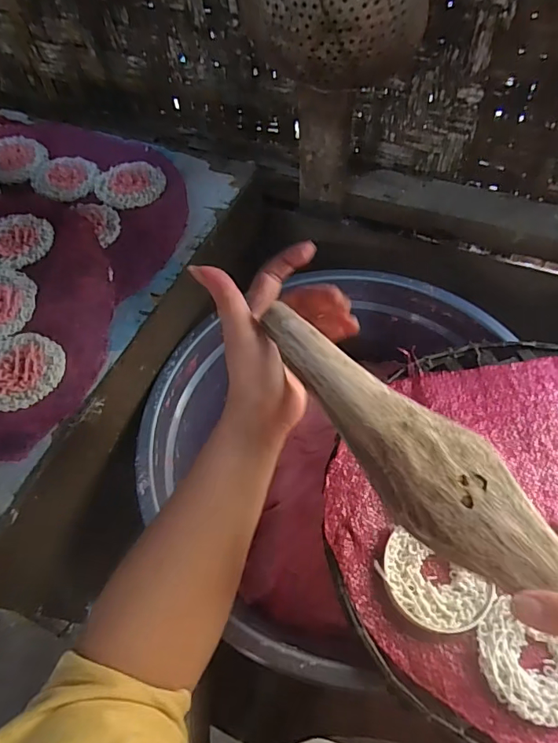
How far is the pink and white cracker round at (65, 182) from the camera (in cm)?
57.2
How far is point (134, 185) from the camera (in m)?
0.558
